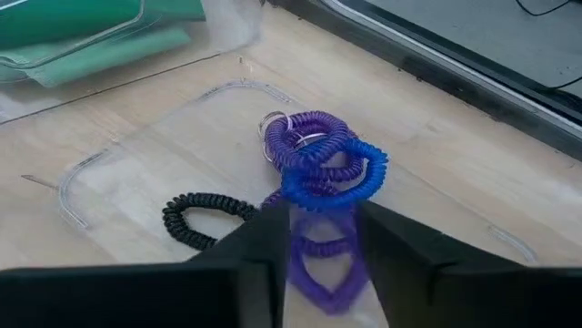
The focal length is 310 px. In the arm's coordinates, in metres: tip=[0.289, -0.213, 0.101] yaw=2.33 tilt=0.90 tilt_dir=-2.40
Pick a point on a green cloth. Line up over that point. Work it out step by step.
Green cloth: at (115, 51)
Spot straight below the gripper: (301, 267)
Gap right in the picture ≈ -0.142 m
Gap up in the picture ≈ 0.157 m
Picture right, in the arm's axes = (cos(yaw), sin(yaw)) = (cos(2.33), sin(2.33)) = (-0.688, 0.725)
Picture up, in the arm's axes = (-sin(yaw), cos(yaw)) = (-0.725, -0.688)
Move = gap right · picture right + gap up · picture up = -0.142 · (-0.688, 0.725) + 0.157 · (-0.725, -0.688) = (-0.016, -0.211) m
New position = tip + move = (0.289, -0.213) + (-0.016, -0.211) = (0.273, -0.424) m
Length of the move = √((-0.016)² + (-0.211)²) = 0.212 m
Lined up before moving (within 0.02 m)? 0.212 ≥ 0.02, so no
